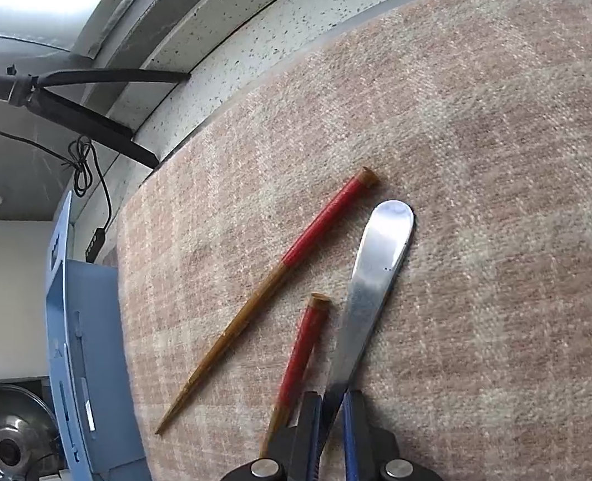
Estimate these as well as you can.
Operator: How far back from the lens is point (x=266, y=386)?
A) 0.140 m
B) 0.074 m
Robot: A
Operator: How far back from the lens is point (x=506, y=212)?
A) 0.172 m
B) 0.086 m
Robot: B
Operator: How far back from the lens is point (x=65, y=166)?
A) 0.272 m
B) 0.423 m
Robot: B
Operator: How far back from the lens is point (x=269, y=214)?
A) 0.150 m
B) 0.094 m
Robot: A
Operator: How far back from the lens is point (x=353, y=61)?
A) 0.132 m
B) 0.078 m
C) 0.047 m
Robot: A
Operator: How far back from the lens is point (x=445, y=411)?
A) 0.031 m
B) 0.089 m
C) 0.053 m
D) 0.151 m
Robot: B
